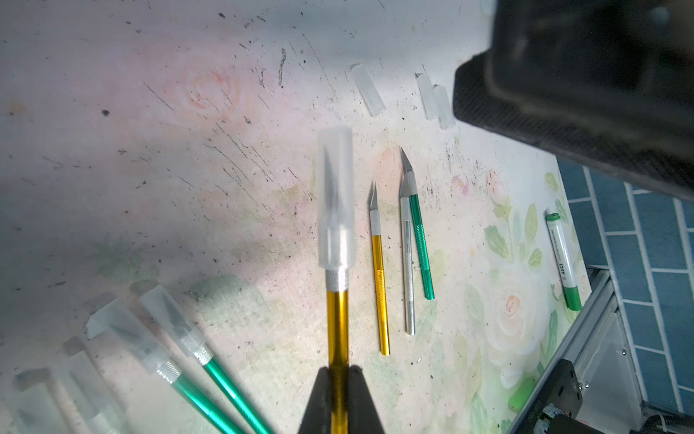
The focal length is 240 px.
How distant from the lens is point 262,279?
16.0cm

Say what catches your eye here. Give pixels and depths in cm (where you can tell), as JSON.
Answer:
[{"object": "thin gold-handled carving knife", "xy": [337, 327], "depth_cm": 8.7}, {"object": "translucent whitish plastic cap", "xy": [335, 196]}]

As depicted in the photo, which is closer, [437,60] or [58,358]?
[58,358]

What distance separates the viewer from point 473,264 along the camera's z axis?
0.861 feet

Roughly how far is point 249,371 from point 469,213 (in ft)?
0.81

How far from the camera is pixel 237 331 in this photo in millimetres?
152

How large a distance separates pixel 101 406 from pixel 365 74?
260mm

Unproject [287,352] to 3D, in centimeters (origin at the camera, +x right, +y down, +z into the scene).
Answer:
(-3.6, 7.8, 16.5)

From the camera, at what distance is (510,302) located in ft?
0.96

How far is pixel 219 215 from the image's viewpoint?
0.15 meters

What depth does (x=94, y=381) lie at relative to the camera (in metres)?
0.12

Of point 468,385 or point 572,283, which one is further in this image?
point 572,283

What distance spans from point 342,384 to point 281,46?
0.20m

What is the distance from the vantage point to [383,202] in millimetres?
210

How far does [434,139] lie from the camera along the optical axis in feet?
0.80

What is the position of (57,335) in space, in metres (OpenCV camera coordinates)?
(-0.134, 0.046, 0.115)

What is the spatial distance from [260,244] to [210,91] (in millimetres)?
95

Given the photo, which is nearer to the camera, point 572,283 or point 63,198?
point 63,198
